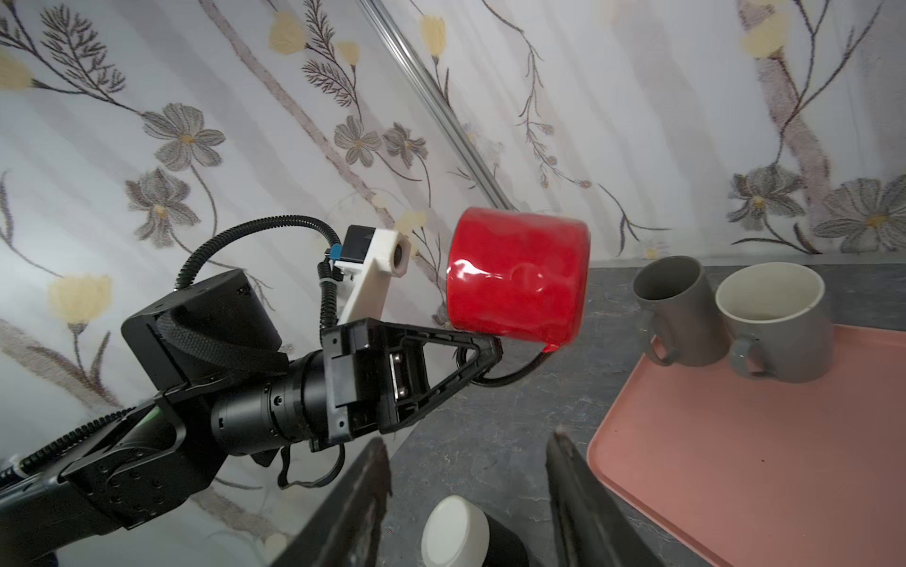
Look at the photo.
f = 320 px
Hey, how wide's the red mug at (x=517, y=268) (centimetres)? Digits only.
8.4
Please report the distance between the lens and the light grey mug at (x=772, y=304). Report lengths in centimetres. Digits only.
34.1
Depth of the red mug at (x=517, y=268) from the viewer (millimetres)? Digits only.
192
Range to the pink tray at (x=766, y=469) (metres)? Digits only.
0.301
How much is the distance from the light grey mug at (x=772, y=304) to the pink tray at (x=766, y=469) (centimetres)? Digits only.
15.5
